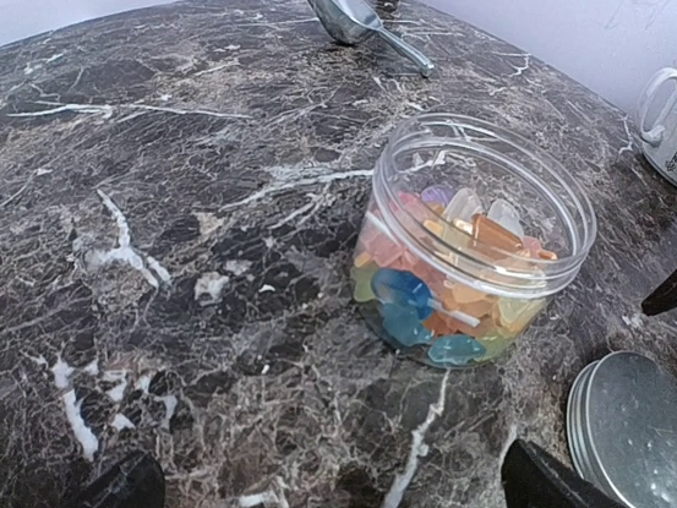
Operator: Is the spot at pixel (x=553, y=305) less than 0.13 m out from the lens?
Robot: No
Operator: Who's closer to the camera, the spot at pixel (x=39, y=212) or the spot at pixel (x=195, y=164)?
Robot: The spot at pixel (x=39, y=212)
Operator: Give me the depth of the spot at pixel (x=634, y=23).
Robot: About 0.464 m
Operator: Please compute the straight-line distance between the spot at pixel (x=209, y=332) and the spot at pixel (x=39, y=212).
Robot: About 0.108 m
